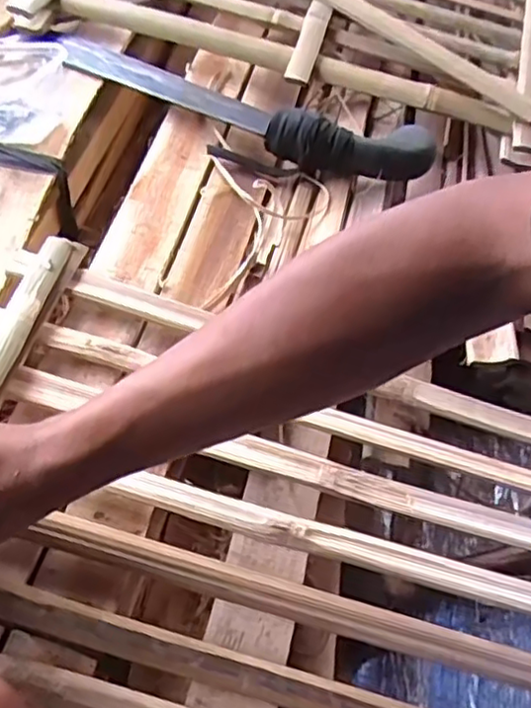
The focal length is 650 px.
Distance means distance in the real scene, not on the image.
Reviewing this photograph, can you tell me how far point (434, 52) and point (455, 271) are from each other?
1.407ft

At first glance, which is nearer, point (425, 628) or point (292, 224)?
point (425, 628)

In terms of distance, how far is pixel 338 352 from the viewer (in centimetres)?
29.3

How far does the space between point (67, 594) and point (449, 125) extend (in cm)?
50.4

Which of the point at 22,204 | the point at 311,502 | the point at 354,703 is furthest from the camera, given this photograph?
the point at 22,204

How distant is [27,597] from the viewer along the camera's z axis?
0.340 metres

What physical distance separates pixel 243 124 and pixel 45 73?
0.161 meters

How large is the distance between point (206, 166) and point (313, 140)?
0.298ft

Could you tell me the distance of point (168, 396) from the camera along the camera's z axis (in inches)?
11.54

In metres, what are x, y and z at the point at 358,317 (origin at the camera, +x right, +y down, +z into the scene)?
(0.041, -0.016, 0.285)

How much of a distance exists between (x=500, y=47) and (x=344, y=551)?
21.35 inches

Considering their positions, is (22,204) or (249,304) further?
(22,204)

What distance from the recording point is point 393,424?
1.513ft

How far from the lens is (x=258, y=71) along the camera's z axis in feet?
1.987

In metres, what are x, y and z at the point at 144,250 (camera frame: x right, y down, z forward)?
(-0.090, -0.077, 0.487)

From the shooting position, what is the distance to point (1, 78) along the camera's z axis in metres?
0.580

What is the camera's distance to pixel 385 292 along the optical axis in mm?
281

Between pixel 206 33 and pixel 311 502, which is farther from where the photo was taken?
pixel 206 33

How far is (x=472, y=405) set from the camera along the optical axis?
46.0 centimetres

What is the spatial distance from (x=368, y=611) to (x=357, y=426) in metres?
0.115

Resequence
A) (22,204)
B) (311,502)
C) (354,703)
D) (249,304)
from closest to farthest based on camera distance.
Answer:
1. (249,304)
2. (354,703)
3. (311,502)
4. (22,204)

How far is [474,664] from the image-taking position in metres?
0.365

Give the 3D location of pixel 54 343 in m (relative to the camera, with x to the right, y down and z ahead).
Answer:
(-0.137, -0.007, 0.423)
